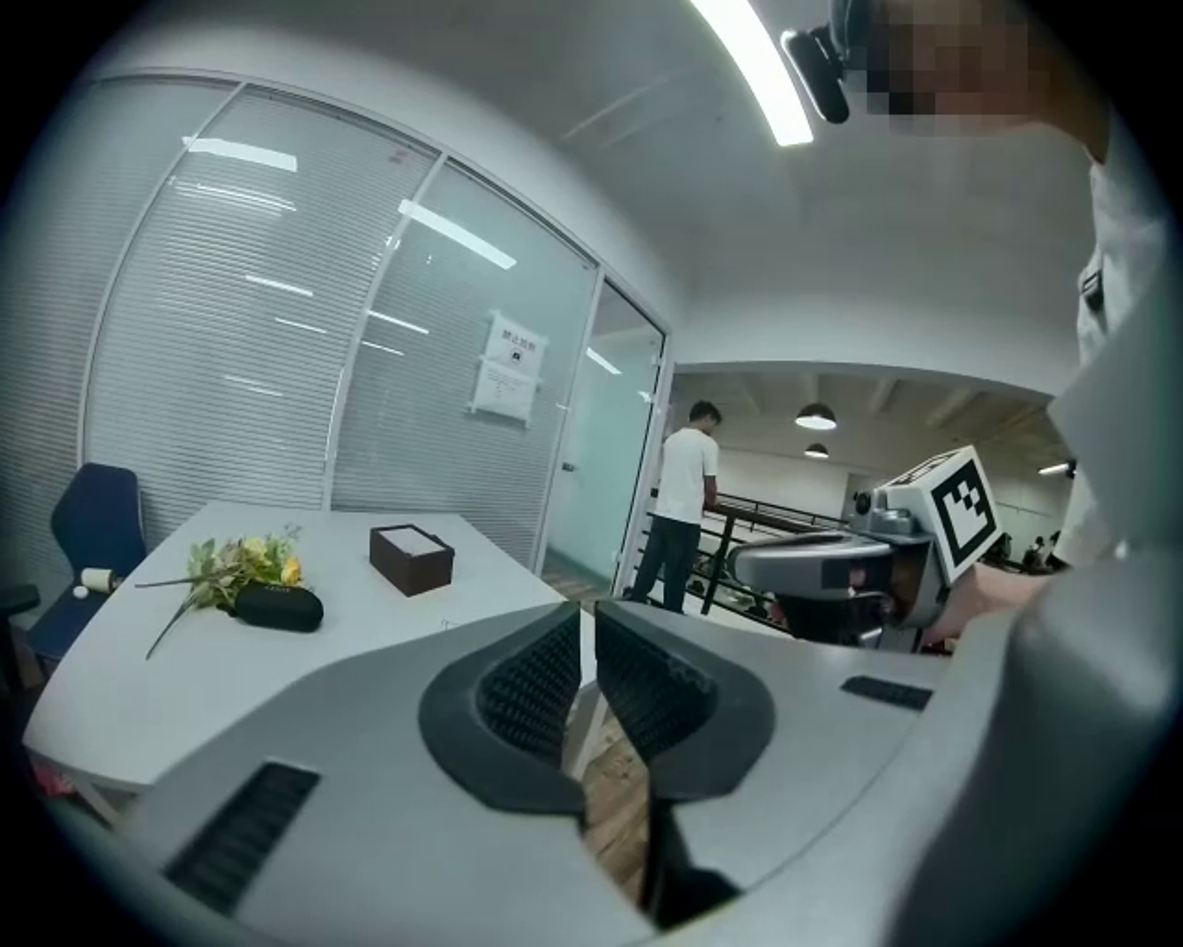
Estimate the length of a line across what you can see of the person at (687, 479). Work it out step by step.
True size ≈ 140.0 cm
Edge pixels: (663, 573), (708, 401)
Size in pixels = √((708 - 663)² + (573 - 401)²) = 178 px
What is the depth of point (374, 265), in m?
0.775
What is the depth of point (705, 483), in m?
1.983
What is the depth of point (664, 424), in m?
2.575
